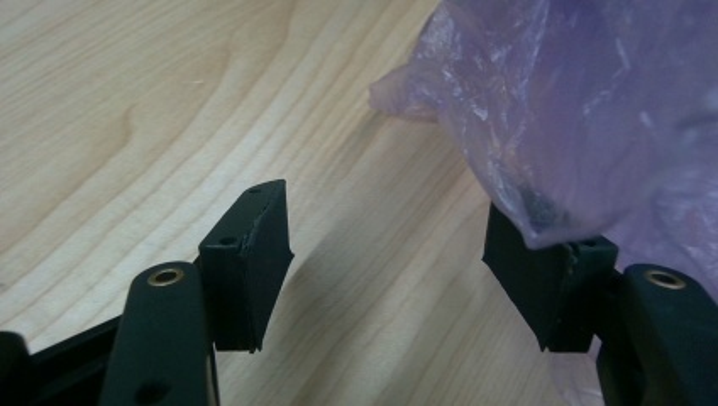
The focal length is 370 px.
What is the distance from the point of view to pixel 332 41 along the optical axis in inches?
6.55

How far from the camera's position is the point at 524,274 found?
0.083m

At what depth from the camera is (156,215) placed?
12.1 centimetres

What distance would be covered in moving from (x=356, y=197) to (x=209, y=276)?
2.59 inches

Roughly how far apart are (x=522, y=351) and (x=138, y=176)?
0.137 metres

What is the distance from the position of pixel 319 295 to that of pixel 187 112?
90 mm

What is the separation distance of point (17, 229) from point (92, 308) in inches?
1.57

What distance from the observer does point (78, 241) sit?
0.116 m

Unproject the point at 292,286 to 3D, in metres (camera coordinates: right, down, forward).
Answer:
(-0.020, 0.025, 0.112)

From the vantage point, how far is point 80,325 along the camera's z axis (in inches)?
4.10

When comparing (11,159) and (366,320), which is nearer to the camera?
(366,320)

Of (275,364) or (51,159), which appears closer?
(275,364)

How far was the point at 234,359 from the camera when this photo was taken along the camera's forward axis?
0.334 ft

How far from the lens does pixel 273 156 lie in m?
0.135

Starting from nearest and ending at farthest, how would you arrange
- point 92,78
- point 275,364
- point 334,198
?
1. point 275,364
2. point 334,198
3. point 92,78

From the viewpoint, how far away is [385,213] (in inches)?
4.94

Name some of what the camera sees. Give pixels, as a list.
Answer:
- bag [593, 110]

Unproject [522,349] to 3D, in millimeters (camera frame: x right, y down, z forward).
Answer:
(47, 43, 106)
